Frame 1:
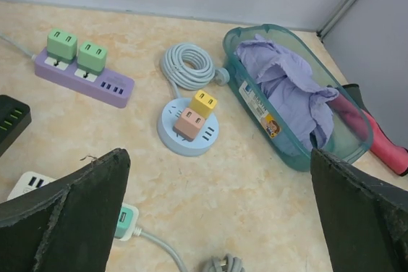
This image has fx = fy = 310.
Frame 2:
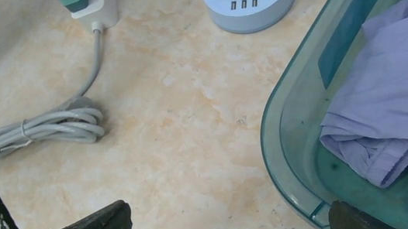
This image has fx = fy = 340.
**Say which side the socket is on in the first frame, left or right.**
left

